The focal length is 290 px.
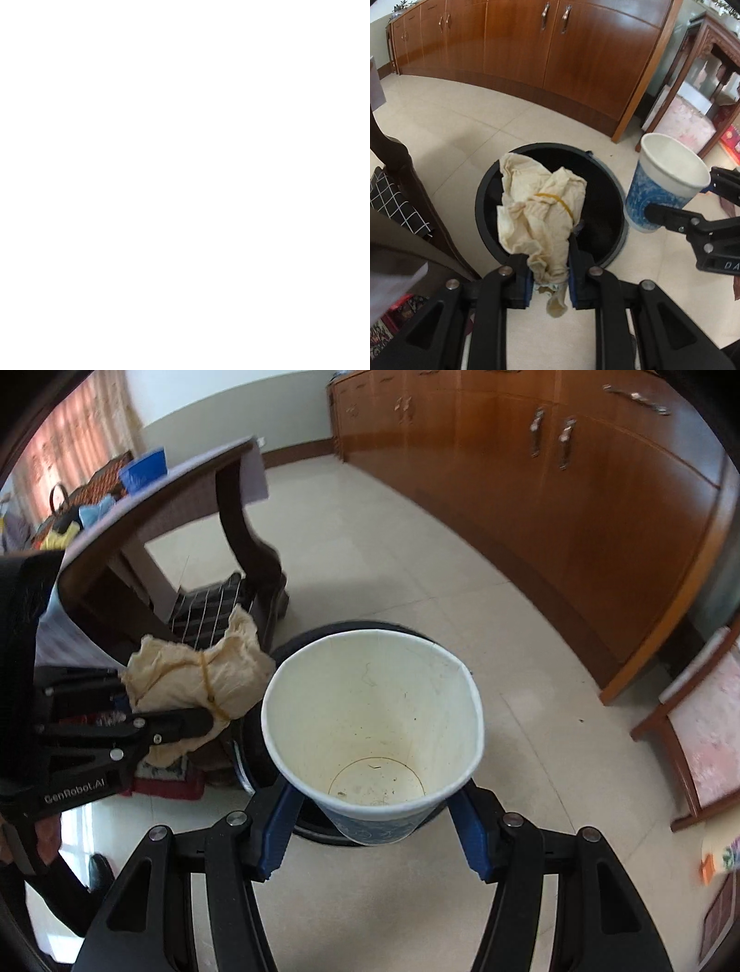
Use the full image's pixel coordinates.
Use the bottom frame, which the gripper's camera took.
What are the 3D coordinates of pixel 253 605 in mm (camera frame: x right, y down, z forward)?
(-277, -196, 602)

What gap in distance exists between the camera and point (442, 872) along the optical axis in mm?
372

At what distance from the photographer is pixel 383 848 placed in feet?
1.310

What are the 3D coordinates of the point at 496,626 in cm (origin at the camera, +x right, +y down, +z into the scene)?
(30.6, -15.7, 64.7)

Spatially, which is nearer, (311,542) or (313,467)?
(311,542)

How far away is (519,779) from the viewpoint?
1.459 feet

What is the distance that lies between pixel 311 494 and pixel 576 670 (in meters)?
1.473

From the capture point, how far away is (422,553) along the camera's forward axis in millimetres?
838

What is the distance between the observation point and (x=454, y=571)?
0.773 meters

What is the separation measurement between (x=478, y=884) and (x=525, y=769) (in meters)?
0.222

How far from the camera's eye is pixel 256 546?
1.755 feet

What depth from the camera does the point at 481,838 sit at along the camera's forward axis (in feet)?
0.230

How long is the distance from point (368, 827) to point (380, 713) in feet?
0.177

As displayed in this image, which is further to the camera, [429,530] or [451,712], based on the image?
[429,530]

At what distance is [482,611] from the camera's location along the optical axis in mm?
675

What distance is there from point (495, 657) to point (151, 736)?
0.624 meters

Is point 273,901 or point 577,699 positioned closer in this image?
point 273,901

